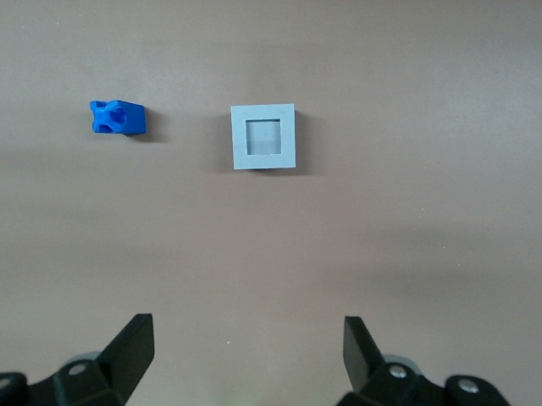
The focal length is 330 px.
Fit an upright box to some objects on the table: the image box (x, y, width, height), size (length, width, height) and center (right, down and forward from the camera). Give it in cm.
- blue plastic block: [90, 100, 57, 34]; [5.1, 4.7, 8.7]; [-23.3, -13.1, 51.2] cm

